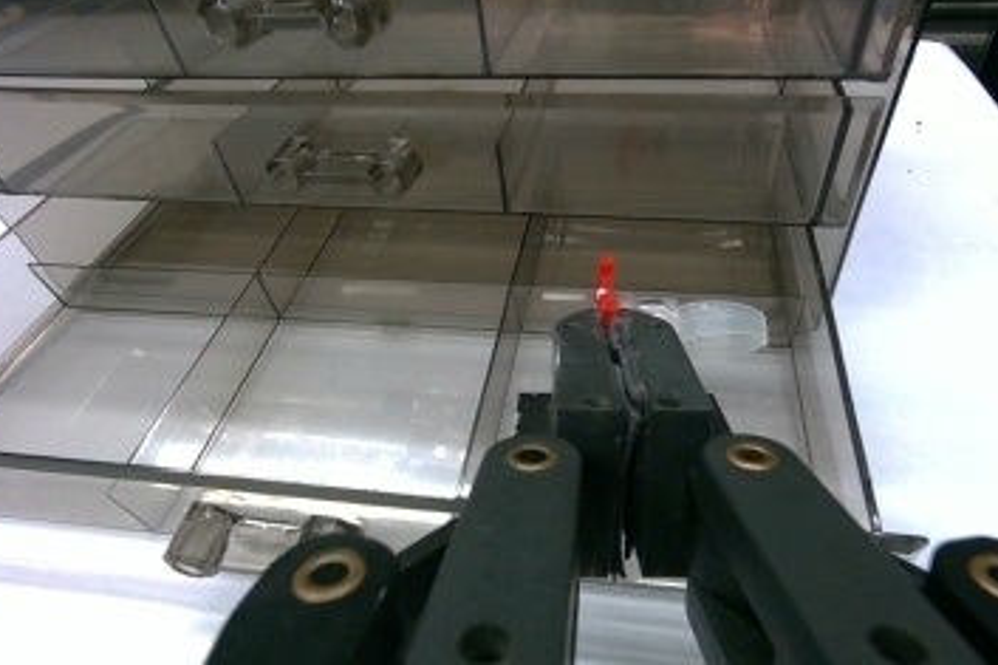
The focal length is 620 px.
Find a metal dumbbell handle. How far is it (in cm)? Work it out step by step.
Position in the image: (363, 15)
Opposite edges: (199, 16), (388, 16)
Span in the image = 388 - 199 = 189 px
Physical span ≈ 3.9 cm
Depth = focal length * physical span / span in the image = 620 * 3.9 / 189 = 12.8 cm
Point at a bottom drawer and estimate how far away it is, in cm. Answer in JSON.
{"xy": [284, 377], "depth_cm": 16.7}
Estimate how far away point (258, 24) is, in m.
0.123
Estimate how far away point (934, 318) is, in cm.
17.0
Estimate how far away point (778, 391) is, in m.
0.152
